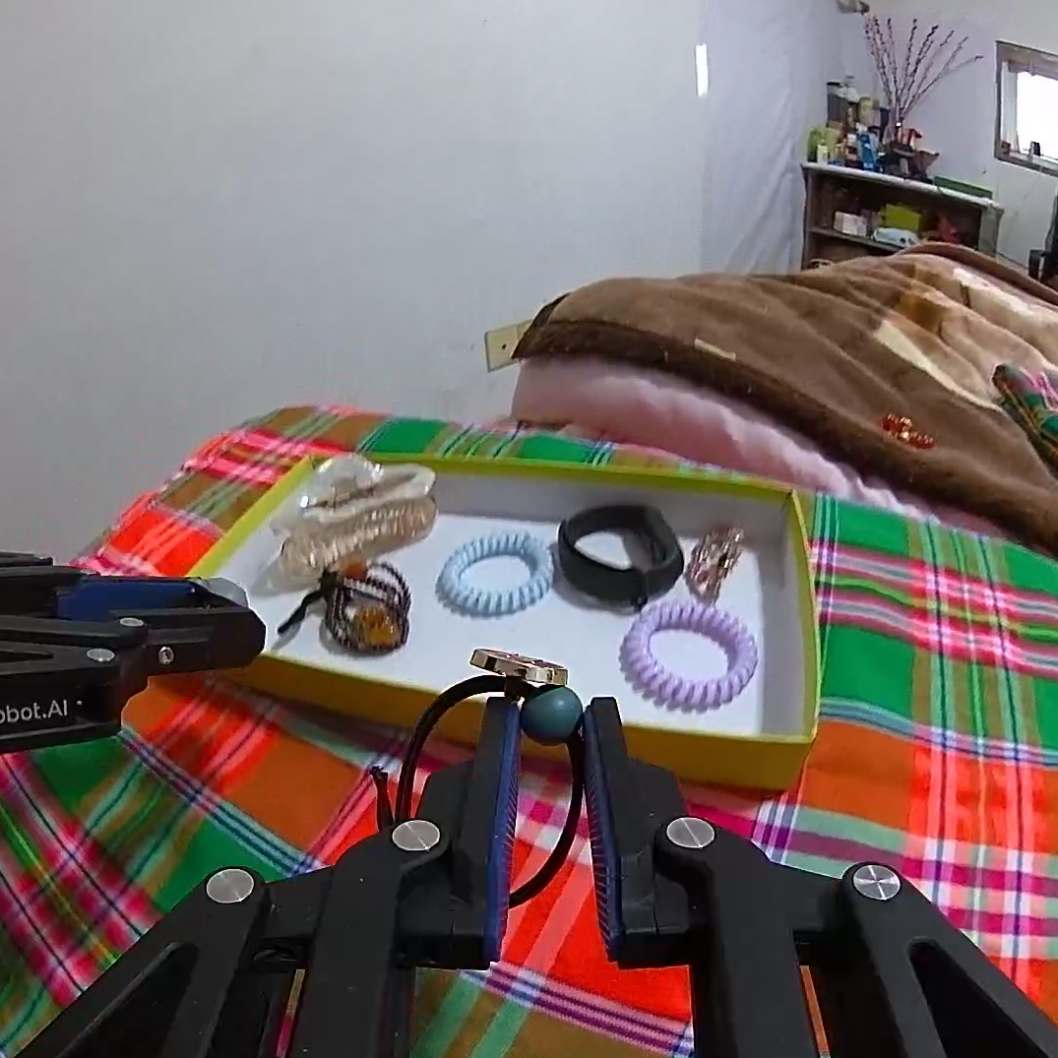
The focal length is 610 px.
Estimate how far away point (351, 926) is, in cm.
6.0
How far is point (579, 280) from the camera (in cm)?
133.9
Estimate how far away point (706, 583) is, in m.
0.276
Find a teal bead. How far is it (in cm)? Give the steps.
Pixel: (551, 715)
Opposite edges: (521, 715), (581, 715)
Apparent size = 581 - 521 = 60 px
Physical size: about 1.2 cm
Depth = focal length * physical size / apparent size = 610 * 1.2 / 60 = 12.2 cm
